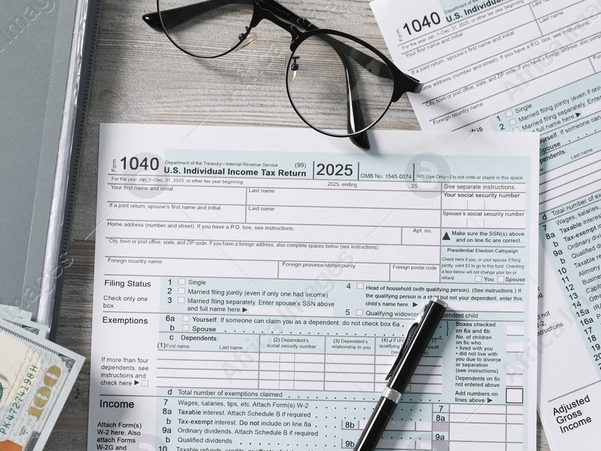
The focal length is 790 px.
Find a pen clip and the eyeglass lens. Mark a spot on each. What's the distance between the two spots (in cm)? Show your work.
Pen clip: pixel (407, 342), depth ≈ 37.7 cm
Eyeglass lens: pixel (203, 5), depth ≈ 38.7 cm
Difference across the image ≈ 19.1 cm
Depth difference = 38.7 − 37.7 = 1.0 cm
Total distance = √(difference across the image² + depth difference²) = √(19.1² + 1.0²) = 19.1 cm
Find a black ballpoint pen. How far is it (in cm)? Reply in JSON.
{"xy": [379, 416], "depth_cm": 37.0}
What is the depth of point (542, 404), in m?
0.379
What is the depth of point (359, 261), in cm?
38.3
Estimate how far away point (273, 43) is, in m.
0.391
